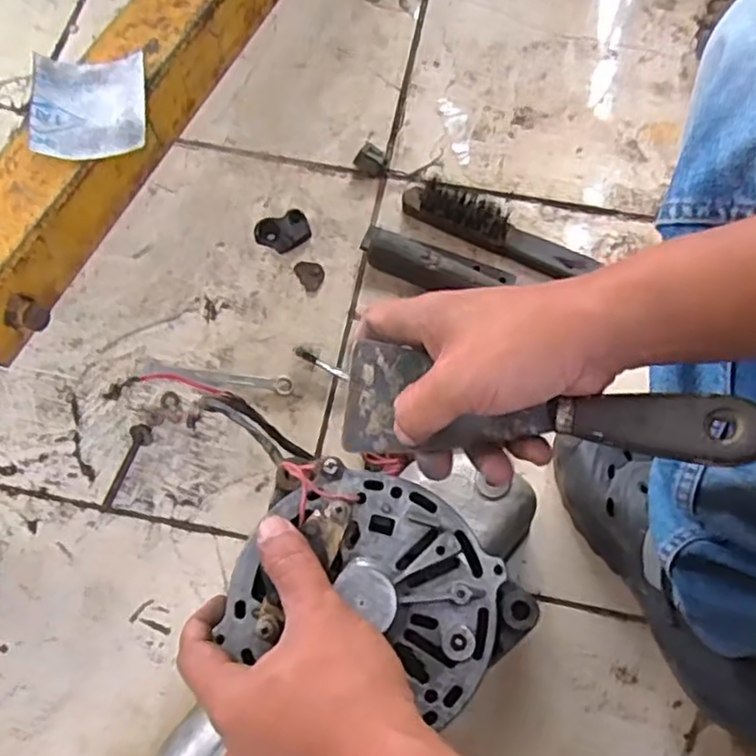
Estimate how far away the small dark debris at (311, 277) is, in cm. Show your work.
Opposite edges: (309, 261), (309, 293)
Real size across the view ≈ 3.2 cm
Apparent size = 293 − 261 = 32 px
Focal length ≈ 680 px
Distance = focal length × real size / apparent size = 680 × 3.2 / 32 = 68.0 cm
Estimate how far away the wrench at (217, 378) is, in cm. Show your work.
Opposite edges: (143, 368), (293, 387)
Real size across the view ≈ 14.4 cm
Apparent size = √((293 − 143)² + (387 − 368)²) = 151 px
Distance = focal length × real size / apparent size = 680 × 14.4 / 151 = 64.8 cm
